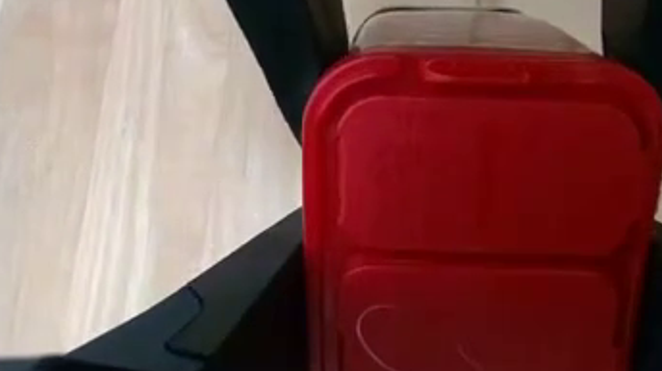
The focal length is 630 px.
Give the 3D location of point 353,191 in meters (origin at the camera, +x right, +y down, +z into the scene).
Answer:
(0.003, 0.001, 0.074)

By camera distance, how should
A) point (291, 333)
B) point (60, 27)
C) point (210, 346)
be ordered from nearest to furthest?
point (210, 346)
point (291, 333)
point (60, 27)

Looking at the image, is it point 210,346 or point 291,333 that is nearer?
point 210,346

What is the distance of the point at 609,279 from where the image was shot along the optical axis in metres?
0.074

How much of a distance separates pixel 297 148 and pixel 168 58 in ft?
0.197

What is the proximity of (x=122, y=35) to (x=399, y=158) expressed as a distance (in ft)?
0.649

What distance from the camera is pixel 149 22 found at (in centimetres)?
24.0

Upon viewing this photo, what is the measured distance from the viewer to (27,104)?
9.58 inches

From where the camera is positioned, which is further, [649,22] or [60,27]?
[60,27]

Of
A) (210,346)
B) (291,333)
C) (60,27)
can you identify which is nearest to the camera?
(210,346)

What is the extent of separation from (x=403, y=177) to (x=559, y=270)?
22 millimetres

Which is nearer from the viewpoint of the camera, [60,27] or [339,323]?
[339,323]

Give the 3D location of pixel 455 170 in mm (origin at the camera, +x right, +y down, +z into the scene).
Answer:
(14, -2, 71)

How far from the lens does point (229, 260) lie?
8.7cm

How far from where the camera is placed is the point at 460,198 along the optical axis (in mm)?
72

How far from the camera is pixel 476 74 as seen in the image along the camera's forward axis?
0.220ft

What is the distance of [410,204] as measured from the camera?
73 mm

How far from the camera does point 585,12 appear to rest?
22.0 centimetres

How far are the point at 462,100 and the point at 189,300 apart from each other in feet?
0.127

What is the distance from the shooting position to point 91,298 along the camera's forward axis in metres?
0.234

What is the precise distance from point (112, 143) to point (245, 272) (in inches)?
6.80

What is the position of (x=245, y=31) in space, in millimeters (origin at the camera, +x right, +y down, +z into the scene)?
(-11, -20, 81)

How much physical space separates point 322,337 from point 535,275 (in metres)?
0.028
